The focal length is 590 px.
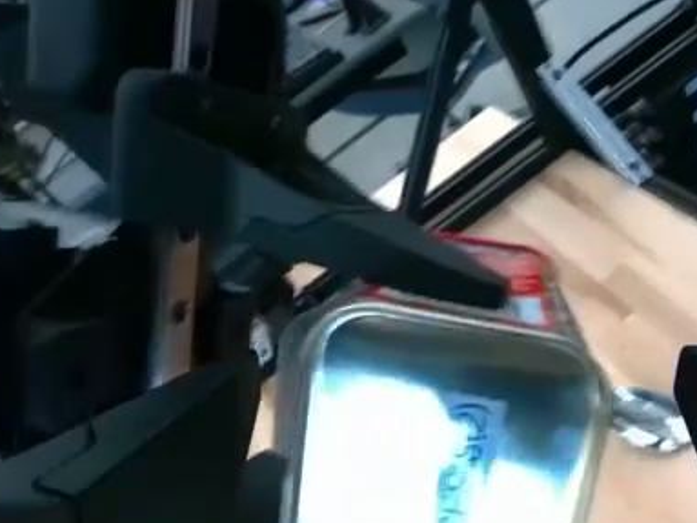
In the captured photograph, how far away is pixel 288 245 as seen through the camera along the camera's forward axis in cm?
11.9

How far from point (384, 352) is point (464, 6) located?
1.679 ft

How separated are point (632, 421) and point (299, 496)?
0.356 m

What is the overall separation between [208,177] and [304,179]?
3.0 centimetres

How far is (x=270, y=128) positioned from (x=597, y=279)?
42.5cm

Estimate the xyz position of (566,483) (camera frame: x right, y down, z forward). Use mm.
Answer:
(35, 36, 92)

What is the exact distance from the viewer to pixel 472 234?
628mm

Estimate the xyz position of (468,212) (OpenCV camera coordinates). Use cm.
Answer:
(13.2, -5.4, 63.8)

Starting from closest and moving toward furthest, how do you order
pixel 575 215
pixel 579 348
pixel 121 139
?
pixel 579 348
pixel 121 139
pixel 575 215

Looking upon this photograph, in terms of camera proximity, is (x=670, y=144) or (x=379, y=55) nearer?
(x=670, y=144)

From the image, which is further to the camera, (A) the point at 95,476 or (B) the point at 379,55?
(B) the point at 379,55

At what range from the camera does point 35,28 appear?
123mm

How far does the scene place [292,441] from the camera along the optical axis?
0.321ft

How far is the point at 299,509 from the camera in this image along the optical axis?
0.098 m

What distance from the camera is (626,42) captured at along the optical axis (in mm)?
668

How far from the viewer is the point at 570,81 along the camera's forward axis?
1.866 feet

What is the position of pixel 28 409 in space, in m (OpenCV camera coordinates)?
(-0.068, 0.032, 0.134)

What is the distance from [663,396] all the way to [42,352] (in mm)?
390

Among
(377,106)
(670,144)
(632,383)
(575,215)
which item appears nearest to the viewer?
(632,383)

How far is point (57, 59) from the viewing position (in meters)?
0.122

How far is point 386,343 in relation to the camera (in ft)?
0.305

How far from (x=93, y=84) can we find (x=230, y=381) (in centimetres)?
6.7

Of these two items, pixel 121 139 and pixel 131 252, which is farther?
pixel 131 252
